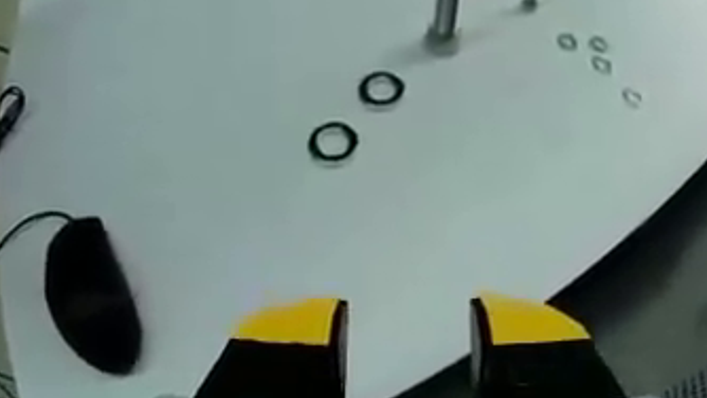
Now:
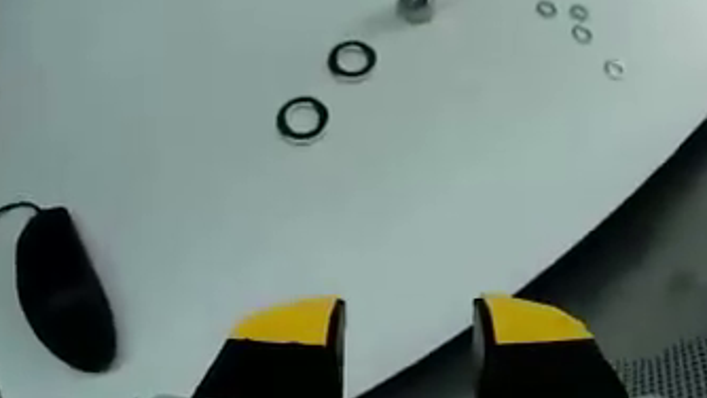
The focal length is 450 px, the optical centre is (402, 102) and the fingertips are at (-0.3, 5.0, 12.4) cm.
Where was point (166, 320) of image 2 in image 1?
[190, 326]
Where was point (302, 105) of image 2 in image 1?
[332, 130]
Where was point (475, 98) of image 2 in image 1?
[498, 126]
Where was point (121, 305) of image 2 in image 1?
[148, 311]
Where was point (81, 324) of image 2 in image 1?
[107, 329]
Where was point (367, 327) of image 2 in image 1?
[384, 341]
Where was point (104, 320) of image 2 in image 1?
[131, 325]
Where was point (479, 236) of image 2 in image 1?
[497, 254]
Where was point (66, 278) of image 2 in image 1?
[95, 283]
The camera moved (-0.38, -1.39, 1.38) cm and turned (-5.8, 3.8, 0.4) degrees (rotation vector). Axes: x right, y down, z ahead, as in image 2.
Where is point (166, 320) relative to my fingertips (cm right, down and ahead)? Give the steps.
Same point in image 1: (190, 326)
Lens distortion: large, but it mostly cancels out here
Without the rotation = (190, 326) rotated by (5.8, -3.8, -0.4) degrees = (164, 280)
Parallax in y = 280 - 320 = -40 px
Pixels from centre = 280 - 102 = 178 px
Depth = (focal length * move down - pixels from centre * move ahead) / parallax = (450 * (-1.39) - 178 * 1.38) / (-40) = (-625.5 - 245.64) / (-40) = -871.14 / (-40) = 21.8 cm
Right of the camera ~ -14.1 cm
Down from the camera ~ 13.0 cm
From the fingertips = (right, down, depth) - fingertips = (-14.1, 13.0, 21.8) - (-0.3, 5.0, 12.4) = (-13.8, 8.0, 9.4) cm
If I closed now, would that point be between the fingertips? no
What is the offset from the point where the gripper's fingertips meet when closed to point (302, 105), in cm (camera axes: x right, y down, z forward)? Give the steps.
Same point in image 1: (332, 130)
Lens distortion: small
Without the rotation = (332, 130) rotated by (5.8, -3.8, -0.4) degrees = (301, 85)
Parallax in y = 85 - 105 = -20 px
Pixels from centre = 85 - 102 = -17 px
Depth = (focal length * move down - pixels from centre * move ahead) / parallax = (450 * (-1.39) - (-17) * 1.38) / (-20) = (-625.5 - (-23.46)) / (-20) = -602.04 / (-20) = 30.1 cm
Right of the camera = (x - centre x) * depth / focal length = (302 - 402) * 30.1 / 450 = -6.7 cm
Down from the camera = (y - centre y) * depth / focal length = (105 - 102) * 30.1 / 450 = 0.2 cm
From the fingertips = (right, down, depth) - fingertips = (-6.7, 0.2, 30.1) - (-0.3, 5.0, 12.4) = (-6.4, -4.8, 17.7) cm
If I closed now, would that point be between the fingertips? no
